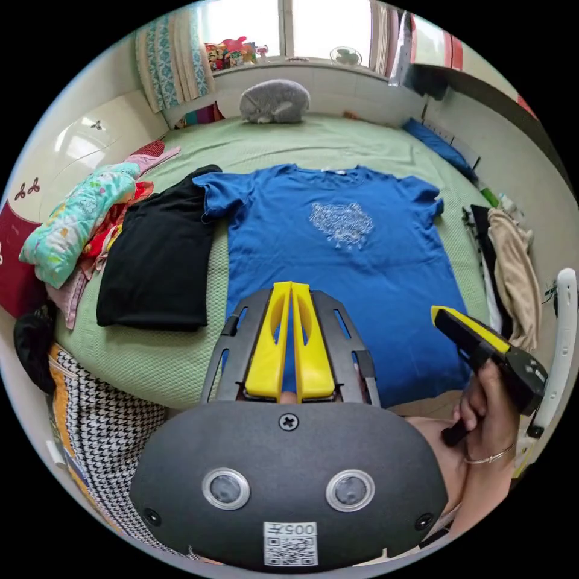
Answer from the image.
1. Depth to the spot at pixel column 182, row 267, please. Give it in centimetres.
23.6 centimetres.
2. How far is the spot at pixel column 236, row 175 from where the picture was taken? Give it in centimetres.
33.9 centimetres.
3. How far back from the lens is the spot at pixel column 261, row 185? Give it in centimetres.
33.6 centimetres.
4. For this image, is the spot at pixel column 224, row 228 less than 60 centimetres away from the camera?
Yes.
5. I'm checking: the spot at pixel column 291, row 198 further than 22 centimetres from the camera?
Yes.
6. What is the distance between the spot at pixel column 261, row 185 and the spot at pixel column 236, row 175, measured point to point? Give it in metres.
0.076 metres.
